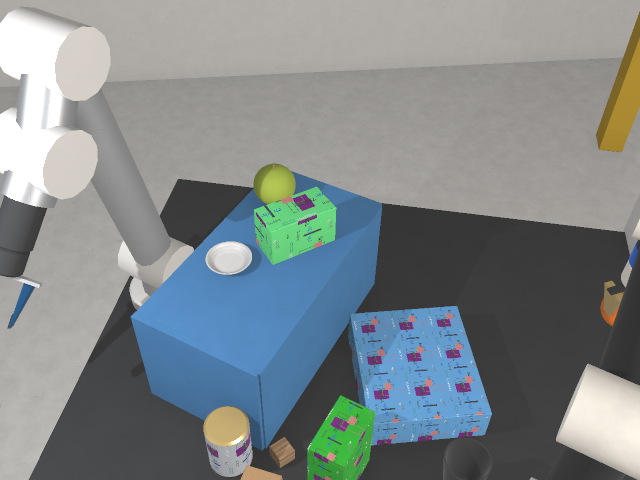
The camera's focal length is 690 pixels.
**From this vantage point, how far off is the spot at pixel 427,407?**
1193 millimeters

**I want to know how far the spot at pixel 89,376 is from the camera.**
1315 millimeters

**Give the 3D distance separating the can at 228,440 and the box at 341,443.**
185 millimeters

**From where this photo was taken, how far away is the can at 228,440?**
1101 millimeters

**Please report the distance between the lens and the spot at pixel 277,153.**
3344 millimeters

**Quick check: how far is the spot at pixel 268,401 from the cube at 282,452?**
104 millimeters

